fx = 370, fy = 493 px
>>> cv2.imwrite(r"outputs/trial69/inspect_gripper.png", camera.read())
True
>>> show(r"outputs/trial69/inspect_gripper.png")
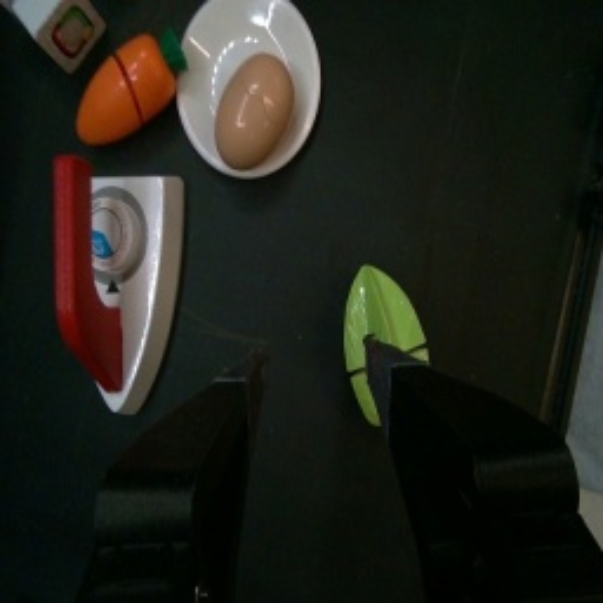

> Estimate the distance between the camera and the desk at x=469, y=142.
Approx. 0.276 meters
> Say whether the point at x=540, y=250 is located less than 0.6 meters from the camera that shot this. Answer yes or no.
Yes
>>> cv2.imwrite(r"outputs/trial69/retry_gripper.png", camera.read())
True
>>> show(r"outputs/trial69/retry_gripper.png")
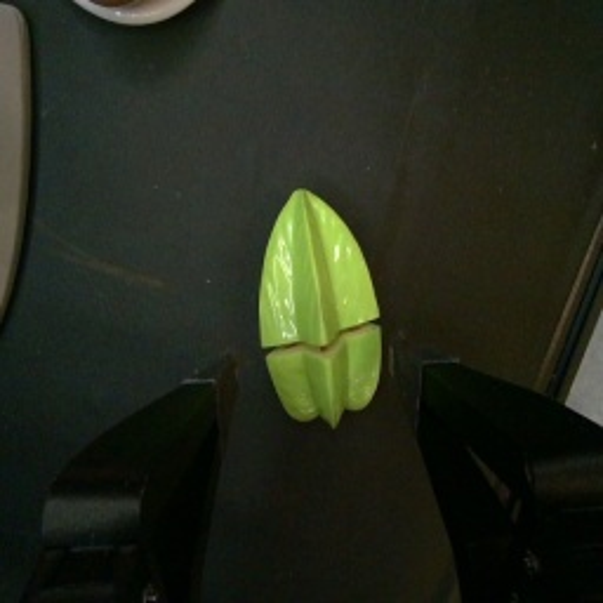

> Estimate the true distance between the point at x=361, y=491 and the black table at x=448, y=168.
Approx. 0.137 meters
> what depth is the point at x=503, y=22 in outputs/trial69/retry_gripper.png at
Approx. 0.168 meters
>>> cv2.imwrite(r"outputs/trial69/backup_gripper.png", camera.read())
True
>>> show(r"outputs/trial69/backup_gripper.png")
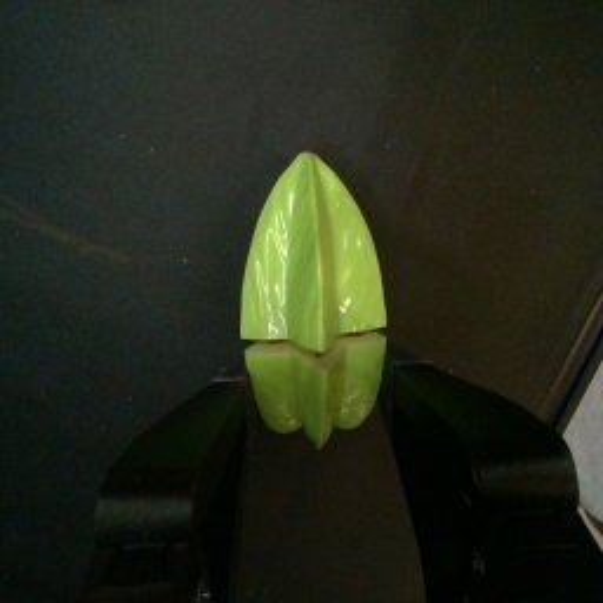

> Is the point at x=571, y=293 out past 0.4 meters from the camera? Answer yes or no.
No
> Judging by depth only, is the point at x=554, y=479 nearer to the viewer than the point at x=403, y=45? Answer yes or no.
Yes
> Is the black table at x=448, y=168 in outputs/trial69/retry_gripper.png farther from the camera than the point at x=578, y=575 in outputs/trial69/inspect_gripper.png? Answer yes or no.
Yes
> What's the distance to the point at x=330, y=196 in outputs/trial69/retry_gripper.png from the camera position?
Approx. 0.178 meters
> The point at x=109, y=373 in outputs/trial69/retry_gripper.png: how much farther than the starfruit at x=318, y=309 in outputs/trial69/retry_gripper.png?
Approx. 0.033 meters
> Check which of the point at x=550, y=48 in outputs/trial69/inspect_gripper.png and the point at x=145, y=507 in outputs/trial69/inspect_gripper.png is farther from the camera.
The point at x=550, y=48 in outputs/trial69/inspect_gripper.png
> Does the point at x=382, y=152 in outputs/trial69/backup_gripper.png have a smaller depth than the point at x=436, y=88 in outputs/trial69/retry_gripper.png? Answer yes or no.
Yes
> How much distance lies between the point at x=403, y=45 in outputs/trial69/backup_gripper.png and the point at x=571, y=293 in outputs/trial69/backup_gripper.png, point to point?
Approx. 0.117 meters
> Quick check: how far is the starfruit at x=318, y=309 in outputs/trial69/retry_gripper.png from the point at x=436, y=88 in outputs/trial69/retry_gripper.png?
Approx. 0.098 meters
